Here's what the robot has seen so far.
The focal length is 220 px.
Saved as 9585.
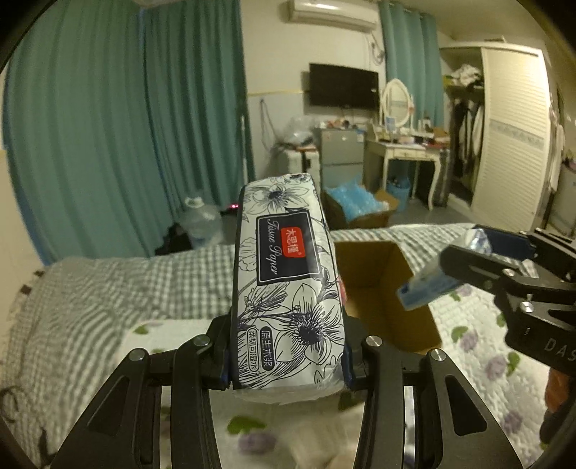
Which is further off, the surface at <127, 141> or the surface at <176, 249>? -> the surface at <176, 249>
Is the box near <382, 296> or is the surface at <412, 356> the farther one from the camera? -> the box near <382, 296>
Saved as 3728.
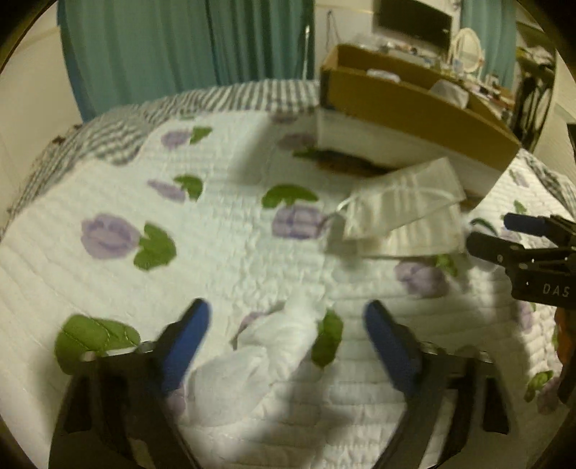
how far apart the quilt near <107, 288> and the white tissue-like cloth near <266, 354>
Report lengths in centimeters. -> 9.6 centimetres
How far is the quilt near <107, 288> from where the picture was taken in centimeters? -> 9.3 centimetres
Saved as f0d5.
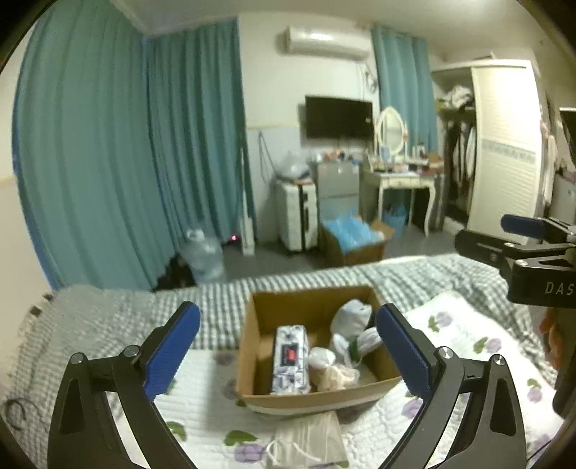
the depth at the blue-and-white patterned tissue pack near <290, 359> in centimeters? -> 27.8 centimetres
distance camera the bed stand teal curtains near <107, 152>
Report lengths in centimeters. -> 99.1 centimetres
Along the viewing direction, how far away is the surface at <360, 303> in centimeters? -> 35.4 centimetres
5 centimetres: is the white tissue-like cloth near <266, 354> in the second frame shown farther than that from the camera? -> yes
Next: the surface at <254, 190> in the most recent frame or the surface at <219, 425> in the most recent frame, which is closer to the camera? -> the surface at <219, 425> in the most recent frame
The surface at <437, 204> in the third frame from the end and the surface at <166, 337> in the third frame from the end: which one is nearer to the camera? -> the surface at <166, 337> in the third frame from the end
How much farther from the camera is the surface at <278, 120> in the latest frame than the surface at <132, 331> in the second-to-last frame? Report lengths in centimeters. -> 175.8 centimetres
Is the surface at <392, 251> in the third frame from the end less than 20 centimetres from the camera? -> no
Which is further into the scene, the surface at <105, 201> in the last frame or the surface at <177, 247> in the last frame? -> the surface at <177, 247> in the last frame
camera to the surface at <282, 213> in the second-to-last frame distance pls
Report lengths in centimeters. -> 19.8 centimetres
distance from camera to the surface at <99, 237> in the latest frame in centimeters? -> 92.5 centimetres
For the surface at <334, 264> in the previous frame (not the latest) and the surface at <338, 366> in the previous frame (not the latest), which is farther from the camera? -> the surface at <334, 264> in the previous frame (not the latest)
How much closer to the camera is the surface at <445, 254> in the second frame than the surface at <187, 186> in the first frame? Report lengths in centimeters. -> 180.6 centimetres
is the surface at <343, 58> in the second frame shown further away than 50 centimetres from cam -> no
